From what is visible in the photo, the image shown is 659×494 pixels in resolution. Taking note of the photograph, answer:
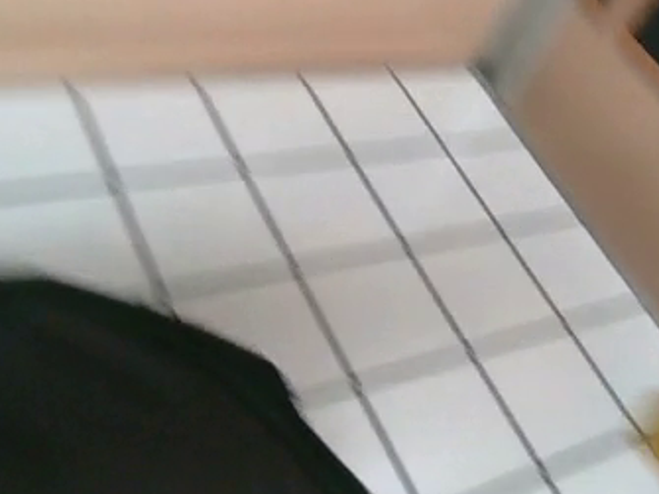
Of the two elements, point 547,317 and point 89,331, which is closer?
point 89,331

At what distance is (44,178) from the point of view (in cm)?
54.2

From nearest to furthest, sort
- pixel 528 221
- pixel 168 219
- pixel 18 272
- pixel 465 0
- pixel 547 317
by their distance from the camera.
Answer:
1. pixel 18 272
2. pixel 168 219
3. pixel 547 317
4. pixel 528 221
5. pixel 465 0

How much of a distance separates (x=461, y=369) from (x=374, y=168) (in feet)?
0.646

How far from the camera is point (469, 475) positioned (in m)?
0.493

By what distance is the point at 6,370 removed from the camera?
35.9 centimetres

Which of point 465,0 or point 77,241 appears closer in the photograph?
point 77,241

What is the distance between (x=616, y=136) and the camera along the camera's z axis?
0.760 m

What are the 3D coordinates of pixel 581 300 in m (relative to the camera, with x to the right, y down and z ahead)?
(0.210, 0.044, 0.638)

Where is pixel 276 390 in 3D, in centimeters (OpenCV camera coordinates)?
(-2.5, 7.0, 37.4)

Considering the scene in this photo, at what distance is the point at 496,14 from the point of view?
82.4 centimetres

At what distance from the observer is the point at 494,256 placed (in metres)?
0.636

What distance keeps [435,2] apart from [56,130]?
0.390 meters

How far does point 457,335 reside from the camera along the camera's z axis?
0.569m

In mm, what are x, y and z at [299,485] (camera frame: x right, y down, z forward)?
(-14, 113, 363)

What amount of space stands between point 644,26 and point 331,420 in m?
0.488

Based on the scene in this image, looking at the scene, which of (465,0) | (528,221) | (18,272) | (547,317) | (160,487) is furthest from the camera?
(465,0)

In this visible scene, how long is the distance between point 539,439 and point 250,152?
0.309 meters

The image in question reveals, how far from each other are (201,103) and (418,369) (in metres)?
0.280

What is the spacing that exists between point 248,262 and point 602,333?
29.3cm

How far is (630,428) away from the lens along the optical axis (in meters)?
0.563

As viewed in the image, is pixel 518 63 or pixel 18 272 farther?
pixel 518 63

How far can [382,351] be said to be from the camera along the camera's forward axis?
53.7cm
